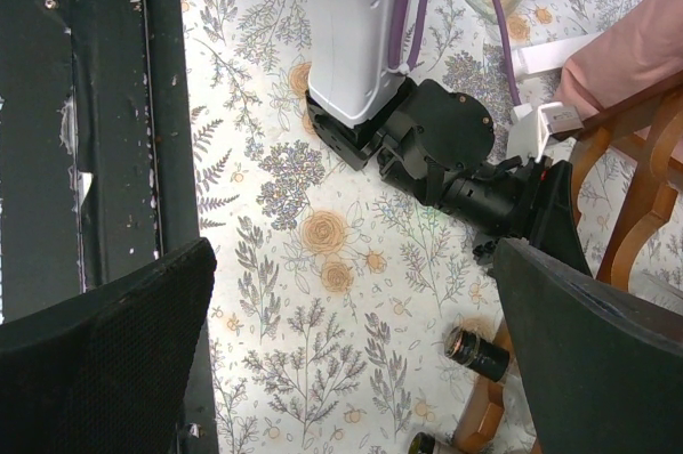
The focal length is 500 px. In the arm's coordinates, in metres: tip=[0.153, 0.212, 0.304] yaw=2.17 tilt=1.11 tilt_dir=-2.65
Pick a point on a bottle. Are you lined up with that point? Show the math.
Bottle: pixel (473, 353)
Spot straight below the gripper: (292, 282)
Gap right in the image ≈ 0.149 m
Gap up in the image ≈ -0.060 m
Image right, in the arm's axes = (cos(yaw), sin(yaw)) = (cos(2.17), sin(2.17)) = (-0.564, 0.826)
Image up, in the arm's axes = (-sin(yaw), cos(yaw)) = (-0.826, -0.564)
Move = gap right · image right + gap up · image up = 0.149 · (-0.564, 0.826) + (-0.060) · (-0.826, -0.564) = (-0.034, 0.157) m
Goal = tip + move = (0.153, 0.212) + (-0.034, 0.157) = (0.119, 0.369) m
Length of the move = √((-0.034)² + 0.157²) = 0.161 m
Lined up (within 0.02 m)? 0.161 ≥ 0.02, so no
